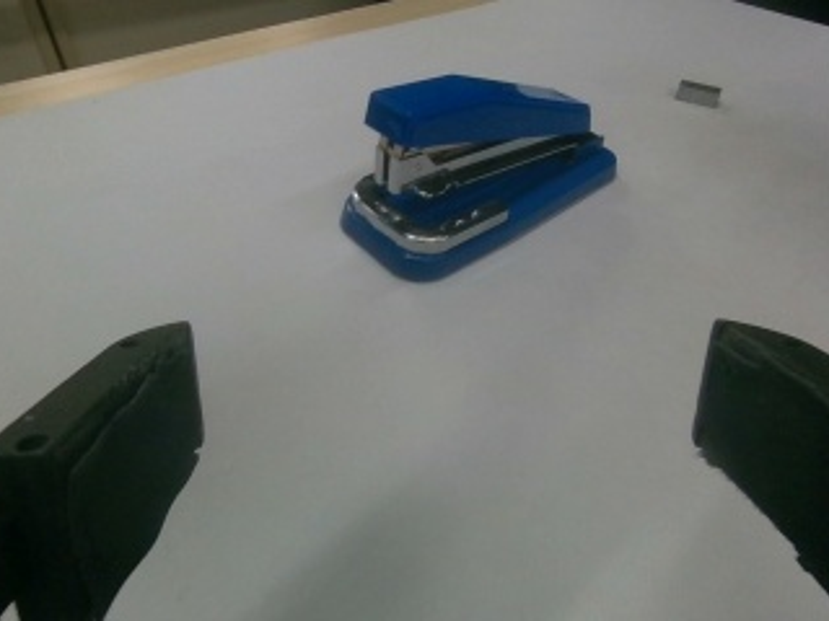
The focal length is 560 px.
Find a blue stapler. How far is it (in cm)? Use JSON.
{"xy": [493, 156], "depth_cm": 23.1}
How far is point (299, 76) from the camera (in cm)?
34.3
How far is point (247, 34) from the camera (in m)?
0.452
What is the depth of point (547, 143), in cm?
24.7
